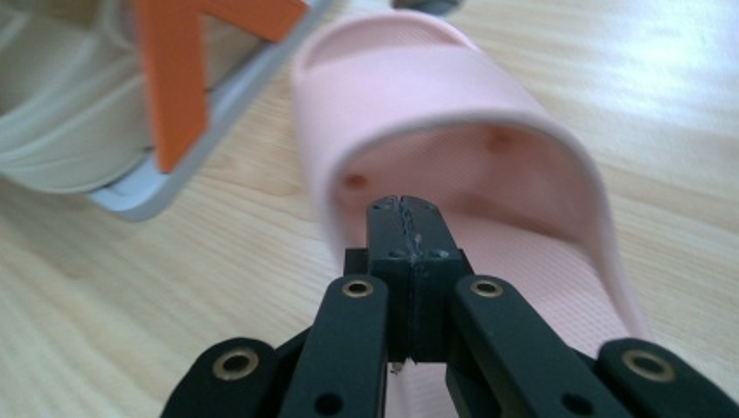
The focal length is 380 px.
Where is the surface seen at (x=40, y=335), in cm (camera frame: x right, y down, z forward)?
(-16.4, 6.4, 18.9)

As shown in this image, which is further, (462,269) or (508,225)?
(508,225)

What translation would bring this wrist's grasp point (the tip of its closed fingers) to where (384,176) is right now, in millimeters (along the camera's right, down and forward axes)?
(-1, -22, 70)

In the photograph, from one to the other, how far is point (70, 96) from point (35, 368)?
131 mm

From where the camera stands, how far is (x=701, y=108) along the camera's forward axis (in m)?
0.175

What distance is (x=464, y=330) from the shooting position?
0.068 meters

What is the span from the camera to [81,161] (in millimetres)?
192

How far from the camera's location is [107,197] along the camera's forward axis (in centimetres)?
20.8

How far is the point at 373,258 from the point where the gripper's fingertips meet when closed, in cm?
3.3

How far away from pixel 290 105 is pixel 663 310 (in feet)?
0.682

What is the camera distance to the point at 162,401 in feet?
0.528

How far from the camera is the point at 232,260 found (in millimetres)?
187

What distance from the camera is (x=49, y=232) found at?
221 millimetres

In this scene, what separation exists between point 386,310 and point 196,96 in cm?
18.3

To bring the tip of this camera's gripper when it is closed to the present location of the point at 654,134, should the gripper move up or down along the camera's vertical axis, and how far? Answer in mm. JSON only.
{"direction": "up", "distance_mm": 41}

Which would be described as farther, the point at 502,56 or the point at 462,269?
the point at 502,56

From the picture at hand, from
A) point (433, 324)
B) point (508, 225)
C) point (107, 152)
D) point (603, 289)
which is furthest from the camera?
point (107, 152)

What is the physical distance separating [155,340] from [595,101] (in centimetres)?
24.2

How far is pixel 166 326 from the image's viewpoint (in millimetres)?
177

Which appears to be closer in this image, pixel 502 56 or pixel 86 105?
pixel 86 105

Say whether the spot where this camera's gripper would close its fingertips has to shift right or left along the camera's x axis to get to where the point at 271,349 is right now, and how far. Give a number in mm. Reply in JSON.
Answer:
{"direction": "left", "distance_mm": 24}

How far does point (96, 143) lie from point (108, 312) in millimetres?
86

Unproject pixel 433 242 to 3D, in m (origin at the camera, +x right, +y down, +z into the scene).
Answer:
(0.015, 0.008, 0.086)

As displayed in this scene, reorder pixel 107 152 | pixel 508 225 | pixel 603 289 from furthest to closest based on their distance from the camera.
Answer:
pixel 107 152 → pixel 508 225 → pixel 603 289

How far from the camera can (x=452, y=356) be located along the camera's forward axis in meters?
0.075

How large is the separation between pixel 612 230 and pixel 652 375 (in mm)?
110

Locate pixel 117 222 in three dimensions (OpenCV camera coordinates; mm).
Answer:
(-143, 8, 214)
